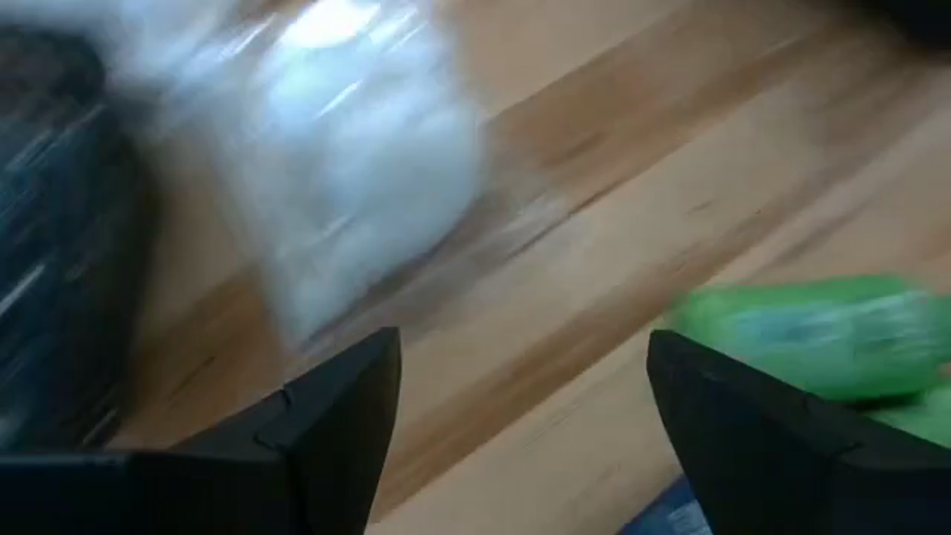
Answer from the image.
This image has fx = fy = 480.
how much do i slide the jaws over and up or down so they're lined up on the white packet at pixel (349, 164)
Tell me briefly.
Correction is 4.5 cm to the left and 3.8 cm up.
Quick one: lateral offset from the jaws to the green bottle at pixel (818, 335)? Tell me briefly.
9.1 cm to the right, approximately.
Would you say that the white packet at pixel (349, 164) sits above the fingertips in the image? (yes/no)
Yes.
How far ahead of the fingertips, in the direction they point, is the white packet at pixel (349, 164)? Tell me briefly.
Approx. 3.7 cm.
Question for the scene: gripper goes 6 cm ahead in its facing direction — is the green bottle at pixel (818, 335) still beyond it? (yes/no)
No
